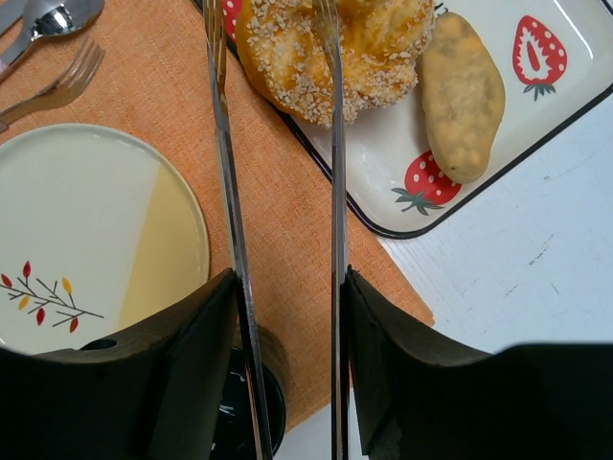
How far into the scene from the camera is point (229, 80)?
298 millimetres

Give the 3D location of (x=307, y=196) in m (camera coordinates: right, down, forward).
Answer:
(0.001, -0.030, 0.295)

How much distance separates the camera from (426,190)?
31.6cm

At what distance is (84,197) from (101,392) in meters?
0.298

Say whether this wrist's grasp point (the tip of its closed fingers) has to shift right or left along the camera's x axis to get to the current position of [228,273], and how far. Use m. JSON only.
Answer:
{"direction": "left", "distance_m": 0.022}

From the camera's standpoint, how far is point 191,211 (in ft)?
0.995

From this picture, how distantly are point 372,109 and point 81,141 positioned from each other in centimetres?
23.9

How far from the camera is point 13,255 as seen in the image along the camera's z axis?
30.2 cm

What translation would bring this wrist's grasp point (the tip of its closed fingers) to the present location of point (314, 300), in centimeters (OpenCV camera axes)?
(1.3, 3.6, 15.5)

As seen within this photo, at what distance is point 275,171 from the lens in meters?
0.297

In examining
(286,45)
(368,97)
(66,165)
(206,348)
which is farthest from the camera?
(66,165)

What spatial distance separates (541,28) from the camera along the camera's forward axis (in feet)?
1.026

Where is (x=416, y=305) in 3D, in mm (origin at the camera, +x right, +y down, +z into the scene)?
(85, 54, 290)

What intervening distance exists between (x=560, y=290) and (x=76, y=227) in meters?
0.415

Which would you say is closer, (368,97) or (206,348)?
(206,348)

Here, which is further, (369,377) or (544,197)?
(544,197)

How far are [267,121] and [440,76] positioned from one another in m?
0.135

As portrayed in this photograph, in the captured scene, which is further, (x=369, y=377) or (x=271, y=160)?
(x=271, y=160)

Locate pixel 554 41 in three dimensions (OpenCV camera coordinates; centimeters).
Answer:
(20.9, -16.4, 31.3)

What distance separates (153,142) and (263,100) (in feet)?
0.318

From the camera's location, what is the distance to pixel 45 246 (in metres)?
0.303

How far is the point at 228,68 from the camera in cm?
29.8

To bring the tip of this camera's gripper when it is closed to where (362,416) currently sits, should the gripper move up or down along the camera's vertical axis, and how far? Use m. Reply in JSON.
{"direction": "down", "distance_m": 0.033}

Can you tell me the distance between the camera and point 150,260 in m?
0.304

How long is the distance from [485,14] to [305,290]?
276 millimetres

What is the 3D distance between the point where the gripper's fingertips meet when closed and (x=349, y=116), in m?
0.140

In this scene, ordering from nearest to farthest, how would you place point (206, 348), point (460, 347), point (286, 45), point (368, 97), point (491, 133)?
1. point (460, 347)
2. point (206, 348)
3. point (286, 45)
4. point (368, 97)
5. point (491, 133)
